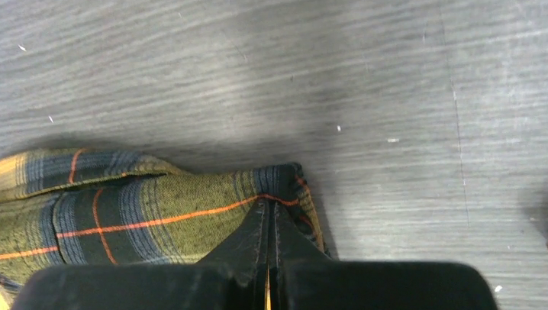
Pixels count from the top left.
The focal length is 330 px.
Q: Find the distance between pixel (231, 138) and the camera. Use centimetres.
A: around 15.1 cm
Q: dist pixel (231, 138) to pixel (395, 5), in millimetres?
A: around 83 mm
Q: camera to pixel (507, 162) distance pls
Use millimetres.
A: around 123 mm
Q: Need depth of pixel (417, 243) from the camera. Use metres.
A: around 0.150 m
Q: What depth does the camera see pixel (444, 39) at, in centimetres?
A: around 11.0 cm
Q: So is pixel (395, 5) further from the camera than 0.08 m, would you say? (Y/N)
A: Y
